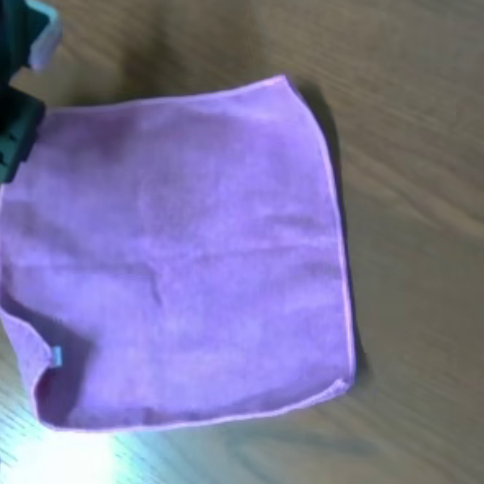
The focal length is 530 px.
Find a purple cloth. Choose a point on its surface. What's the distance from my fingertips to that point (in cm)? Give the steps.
Where the fingertips would meet: at (240, 447), depth: about 9.5 cm
Purple cloth: at (171, 289), depth: about 44.7 cm
Forward = object depth - fingertip depth = 44.7 - 9.5 = 35.2 cm
Right of the fingertips: about -5.8 cm
Down from the fingertips: about -0.3 cm
Straight-line distance = sqrt(forward^2 + right^2 + down^2) = sqrt(35.2^2 + (-5.8)^2 + (-0.3)^2) = 35.7 cm
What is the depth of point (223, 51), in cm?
50.0
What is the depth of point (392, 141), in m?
0.455
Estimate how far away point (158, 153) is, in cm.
48.1
